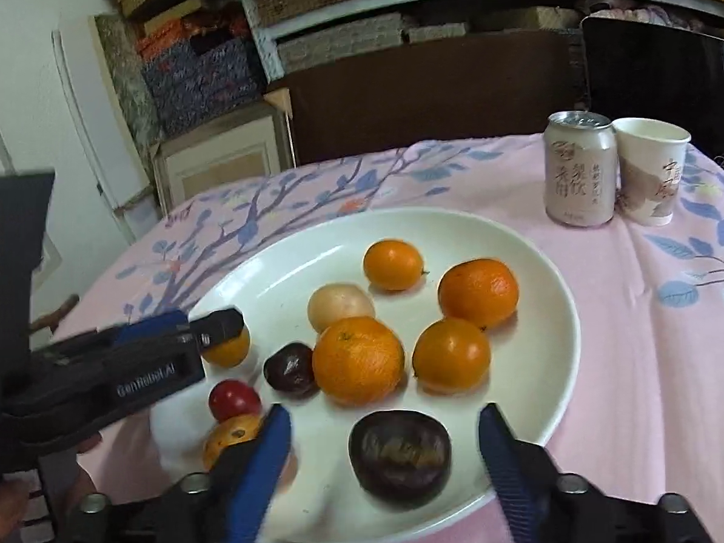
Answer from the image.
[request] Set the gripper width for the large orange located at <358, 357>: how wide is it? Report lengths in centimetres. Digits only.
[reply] 4.7
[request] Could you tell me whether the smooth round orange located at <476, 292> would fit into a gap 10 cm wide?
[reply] yes
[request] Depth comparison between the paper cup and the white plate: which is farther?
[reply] paper cup
